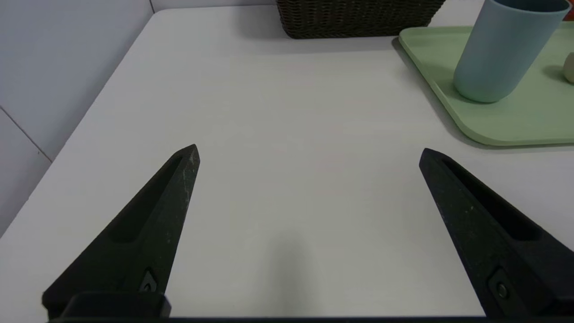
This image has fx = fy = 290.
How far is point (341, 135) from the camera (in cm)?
31.1
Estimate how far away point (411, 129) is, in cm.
31.5
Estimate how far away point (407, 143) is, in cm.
30.1
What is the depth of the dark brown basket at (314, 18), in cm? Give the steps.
Physical span ≈ 23.8 cm
Edges: (280, 19), (431, 19)
Span in the image = 431 - 280 = 151 px
Distance from the camera = focal length × physical span / span in the image = 290 × 23.8 / 151 = 45.7 cm
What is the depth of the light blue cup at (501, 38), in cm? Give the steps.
Physical span ≈ 7.0 cm
Edges: (476, 21), (533, 60)
Span in the image = √((533 - 476)² + (60 - 21)²) = 69 px
Distance from the camera = focal length × physical span / span in the image = 290 × 7.0 / 69 = 29.4 cm
